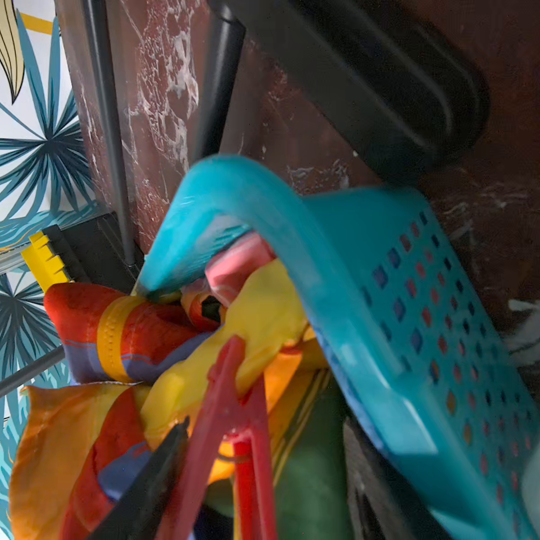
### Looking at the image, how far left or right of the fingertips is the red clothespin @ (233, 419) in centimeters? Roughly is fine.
left by 1 cm

